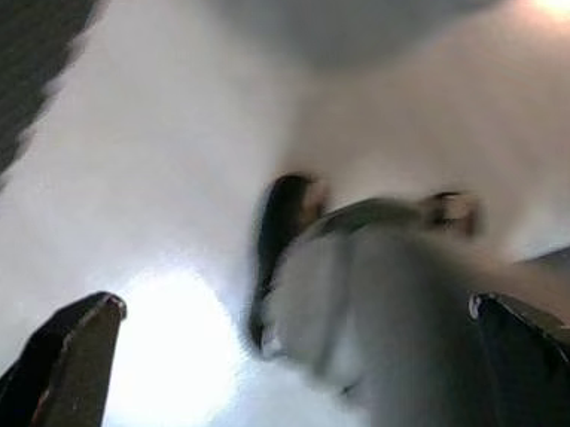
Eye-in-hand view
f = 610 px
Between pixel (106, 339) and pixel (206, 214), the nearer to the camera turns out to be pixel (106, 339).
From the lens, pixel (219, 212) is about 61.7 centimeters away.
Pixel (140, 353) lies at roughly 62.5 centimeters from the camera.
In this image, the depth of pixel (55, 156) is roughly 58.9 centimeters.
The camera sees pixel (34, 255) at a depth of 60.0 centimeters.
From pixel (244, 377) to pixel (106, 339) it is 55.4 centimeters.
